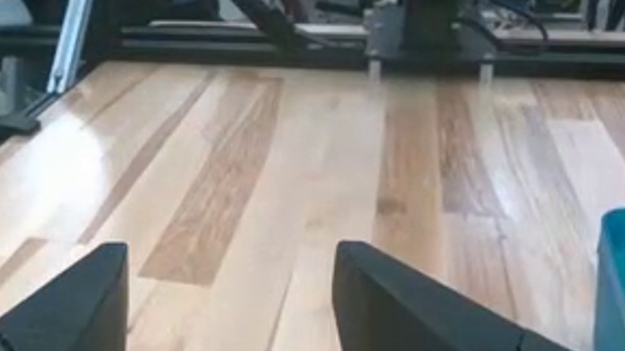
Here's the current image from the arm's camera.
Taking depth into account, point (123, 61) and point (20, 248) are 15.4 inches apart.
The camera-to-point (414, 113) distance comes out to 25.7 inches.
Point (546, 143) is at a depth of 23.7 inches.
